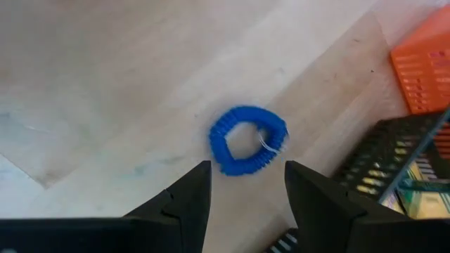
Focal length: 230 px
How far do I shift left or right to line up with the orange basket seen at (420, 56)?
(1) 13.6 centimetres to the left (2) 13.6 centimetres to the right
2
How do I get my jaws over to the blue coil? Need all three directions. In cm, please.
0.5 centimetres to the right, 1.4 centimetres up, 4.2 centimetres forward
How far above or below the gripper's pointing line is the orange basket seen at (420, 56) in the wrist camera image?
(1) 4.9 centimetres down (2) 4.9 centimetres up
2
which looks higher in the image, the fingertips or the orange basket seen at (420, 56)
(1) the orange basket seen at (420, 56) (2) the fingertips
1
